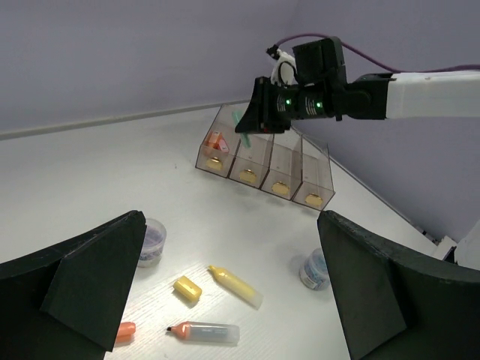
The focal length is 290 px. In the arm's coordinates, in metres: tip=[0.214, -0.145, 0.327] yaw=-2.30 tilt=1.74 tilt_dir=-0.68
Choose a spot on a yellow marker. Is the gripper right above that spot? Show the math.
Yellow marker: at (222, 275)
Spot straight below the gripper: below the picture
Error right in the picture ≈ 0.067 m
Error up in the picture ≈ 0.161 m
Picture right, in the arm's axes = (cos(yaw), sin(yaw)) = (cos(-2.30), sin(-2.30)) = (-0.666, -0.746)
Picture up, in the arm's axes = (-sin(yaw), cos(yaw)) = (0.746, -0.666)
Move = error right · picture right + error up · picture up = 0.067 · (-0.666, -0.746) + 0.161 · (0.746, -0.666) = (0.075, -0.157) m
Target = tip + move = (0.214, -0.145) + (0.075, -0.157) = (0.289, -0.302) m
Length of the move = √(0.075² + (-0.157)²) = 0.174 m
Lined up (within 0.02 m)? 0.174 ≥ 0.02, so no
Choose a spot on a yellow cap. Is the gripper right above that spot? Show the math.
Yellow cap: at (182, 285)
Spot straight below the gripper: below the picture
Error right in the picture ≈ 0.005 m
Error up in the picture ≈ 0.131 m
Picture right, in the arm's axes = (cos(yaw), sin(yaw)) = (cos(-2.30), sin(-2.30)) = (-0.666, -0.746)
Picture up, in the arm's axes = (-sin(yaw), cos(yaw)) = (0.746, -0.666)
Move = error right · picture right + error up · picture up = 0.005 · (-0.666, -0.746) + 0.131 · (0.746, -0.666) = (0.094, -0.091) m
Target = tip + move = (0.214, -0.145) + (0.094, -0.091) = (0.308, -0.236) m
Length of the move = √(0.094² + (-0.091)²) = 0.131 m
Lined up (within 0.02 m)? 0.131 ≥ 0.02, so no
